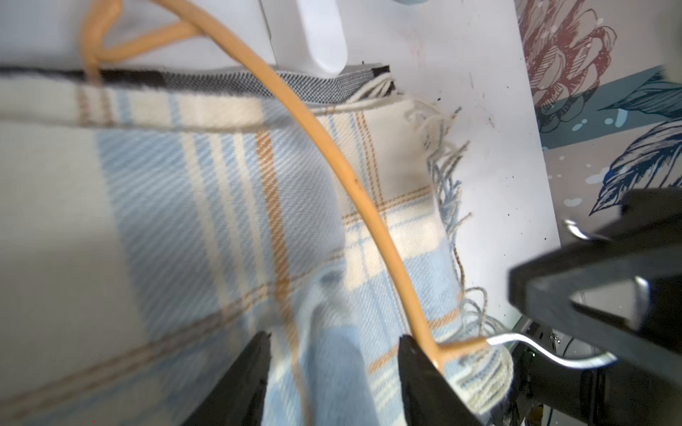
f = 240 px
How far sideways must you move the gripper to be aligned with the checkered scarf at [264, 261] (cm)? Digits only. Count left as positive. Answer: 3.4
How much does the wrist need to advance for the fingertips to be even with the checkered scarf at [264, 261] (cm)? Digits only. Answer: 2.7
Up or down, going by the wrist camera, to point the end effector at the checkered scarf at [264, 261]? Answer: up
